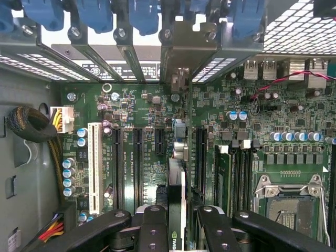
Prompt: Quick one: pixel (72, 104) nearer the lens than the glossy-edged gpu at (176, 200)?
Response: nope

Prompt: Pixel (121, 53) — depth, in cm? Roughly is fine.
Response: approx. 11 centimetres

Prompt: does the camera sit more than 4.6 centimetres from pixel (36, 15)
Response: yep

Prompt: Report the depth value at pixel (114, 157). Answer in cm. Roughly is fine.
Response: approx. 20 centimetres

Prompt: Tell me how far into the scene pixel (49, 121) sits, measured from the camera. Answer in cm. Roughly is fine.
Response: approx. 18 centimetres

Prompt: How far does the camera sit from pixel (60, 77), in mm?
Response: approx. 169 millimetres

